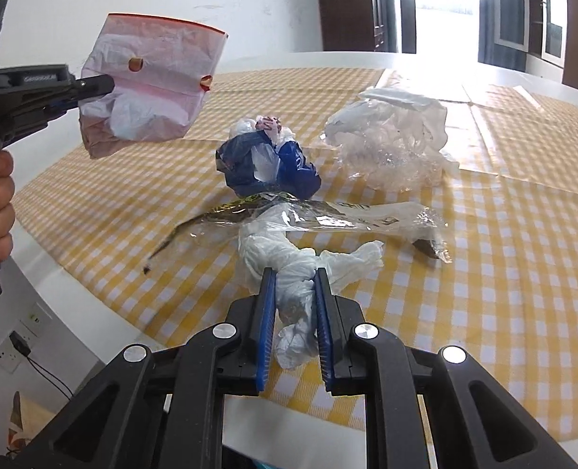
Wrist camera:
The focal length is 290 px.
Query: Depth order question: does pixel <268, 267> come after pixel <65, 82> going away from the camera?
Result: No
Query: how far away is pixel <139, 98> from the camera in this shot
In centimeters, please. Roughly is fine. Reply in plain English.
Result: It's about 20 cm away.
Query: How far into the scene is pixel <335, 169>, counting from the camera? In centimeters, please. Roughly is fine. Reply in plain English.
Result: Around 29 cm.
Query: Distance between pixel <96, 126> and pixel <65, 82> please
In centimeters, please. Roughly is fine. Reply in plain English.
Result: approx 5 cm
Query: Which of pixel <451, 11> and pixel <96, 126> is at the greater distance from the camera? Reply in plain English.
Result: Pixel <451, 11> sits farther back.
